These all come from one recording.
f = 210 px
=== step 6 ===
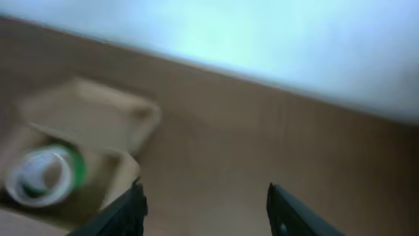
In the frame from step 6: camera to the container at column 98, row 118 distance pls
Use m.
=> 0.416m, roughly.
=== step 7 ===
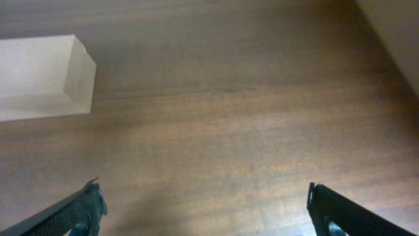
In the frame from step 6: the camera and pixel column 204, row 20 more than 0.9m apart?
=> No.
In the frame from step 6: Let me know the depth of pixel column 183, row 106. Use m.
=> It's about 0.509m away.
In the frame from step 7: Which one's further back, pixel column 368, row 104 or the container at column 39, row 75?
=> pixel column 368, row 104
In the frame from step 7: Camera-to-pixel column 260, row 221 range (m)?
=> Estimated at 0.385m.
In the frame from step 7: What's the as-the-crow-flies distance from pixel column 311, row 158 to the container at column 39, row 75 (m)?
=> Roughly 0.551m.
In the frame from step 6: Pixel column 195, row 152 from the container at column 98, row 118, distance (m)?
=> roughly 0.211m
